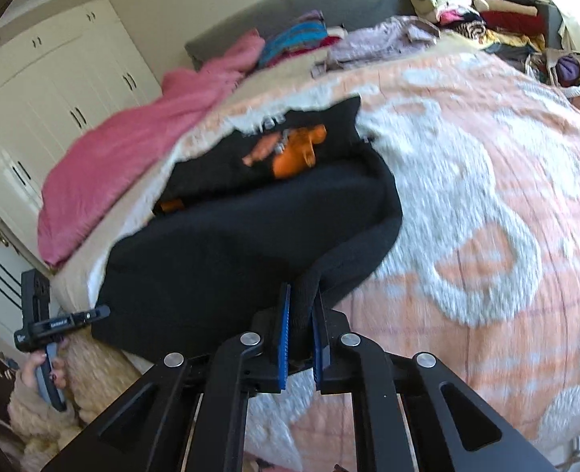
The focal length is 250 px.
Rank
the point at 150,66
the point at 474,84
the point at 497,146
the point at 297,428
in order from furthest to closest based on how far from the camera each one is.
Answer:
1. the point at 150,66
2. the point at 474,84
3. the point at 497,146
4. the point at 297,428

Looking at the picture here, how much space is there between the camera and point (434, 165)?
0.646ft

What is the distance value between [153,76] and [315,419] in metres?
3.362

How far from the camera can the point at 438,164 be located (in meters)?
0.195

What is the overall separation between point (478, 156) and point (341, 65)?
63.7 cm

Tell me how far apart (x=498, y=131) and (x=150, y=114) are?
1.107 metres

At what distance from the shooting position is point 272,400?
0.497 feet

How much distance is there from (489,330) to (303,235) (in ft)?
0.522

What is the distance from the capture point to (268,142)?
360 millimetres

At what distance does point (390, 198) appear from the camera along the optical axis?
0.186 m

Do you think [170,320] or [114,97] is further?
[114,97]

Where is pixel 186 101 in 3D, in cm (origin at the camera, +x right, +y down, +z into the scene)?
(-48.0, -61.0, 93.6)

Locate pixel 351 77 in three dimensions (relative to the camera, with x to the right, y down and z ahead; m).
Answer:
(0.155, -0.405, 0.522)

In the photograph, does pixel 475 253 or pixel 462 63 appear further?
pixel 462 63

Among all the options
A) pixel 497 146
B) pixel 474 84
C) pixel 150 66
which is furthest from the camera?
pixel 150 66

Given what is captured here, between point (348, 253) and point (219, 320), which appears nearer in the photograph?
point (348, 253)

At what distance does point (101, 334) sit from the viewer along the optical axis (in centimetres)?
26.6

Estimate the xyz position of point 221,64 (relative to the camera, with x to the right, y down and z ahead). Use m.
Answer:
(-0.475, -1.145, 1.313)

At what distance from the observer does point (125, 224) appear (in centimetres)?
49.1

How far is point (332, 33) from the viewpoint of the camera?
1268 millimetres

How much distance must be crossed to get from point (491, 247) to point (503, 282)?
0.097 ft

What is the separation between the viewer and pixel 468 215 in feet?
0.505

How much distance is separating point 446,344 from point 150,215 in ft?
1.643
